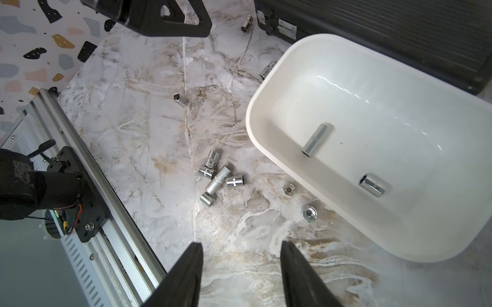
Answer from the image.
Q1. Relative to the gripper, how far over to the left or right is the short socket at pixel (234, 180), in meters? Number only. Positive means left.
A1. 0.013

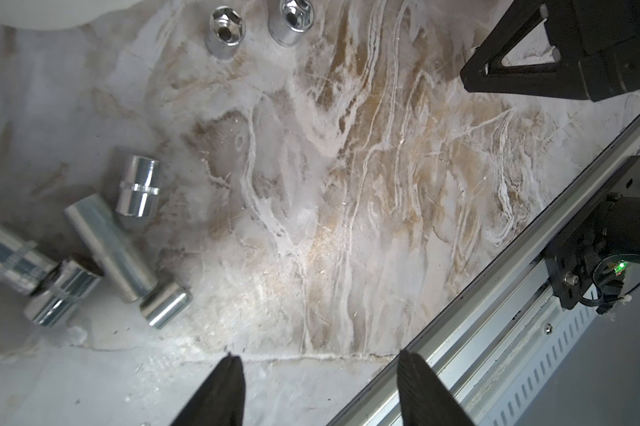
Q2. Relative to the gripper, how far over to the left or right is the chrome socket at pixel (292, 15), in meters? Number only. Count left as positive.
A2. 0.016

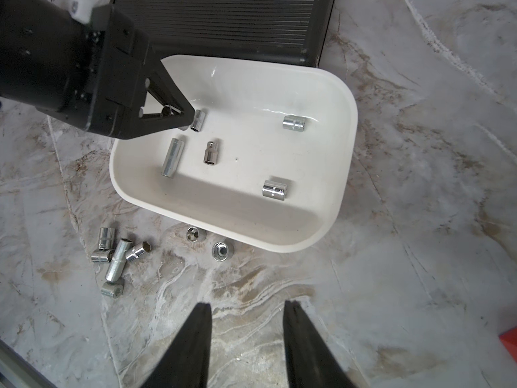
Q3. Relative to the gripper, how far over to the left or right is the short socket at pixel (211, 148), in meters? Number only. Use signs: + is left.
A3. 0.048

